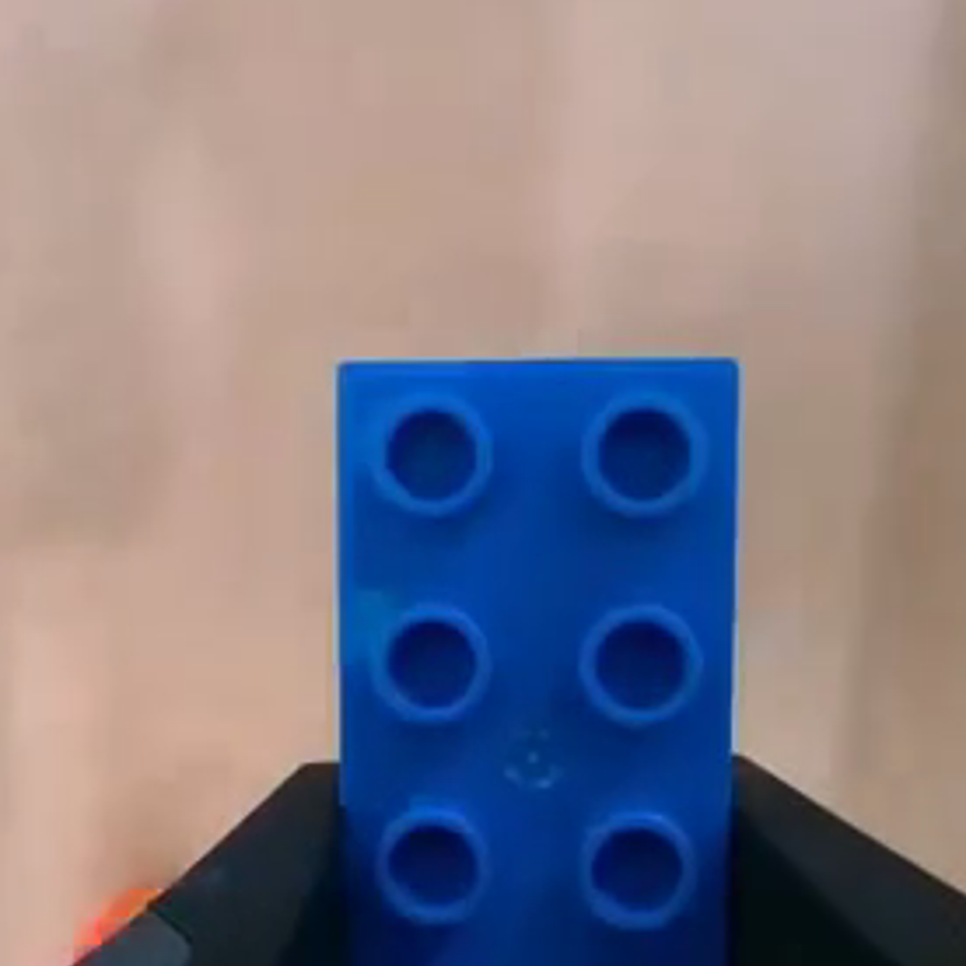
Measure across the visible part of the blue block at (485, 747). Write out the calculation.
True span: about 3.1 cm
Edges: (341, 747), (729, 747)
Apparent span = 729 - 341 = 388 px
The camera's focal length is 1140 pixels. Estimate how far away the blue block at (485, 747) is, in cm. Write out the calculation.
Distance = focal length * true span / apparent span = 1140 * 3.1 / 388 = 9.1 cm
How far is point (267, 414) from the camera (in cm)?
18.4
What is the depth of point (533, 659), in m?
0.09
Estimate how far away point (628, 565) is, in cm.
8.9
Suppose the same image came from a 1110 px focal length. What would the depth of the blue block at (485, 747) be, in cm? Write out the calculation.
Distance = focal length * true span / apparent span = 1110 * 3.1 / 388 = 8.9 cm
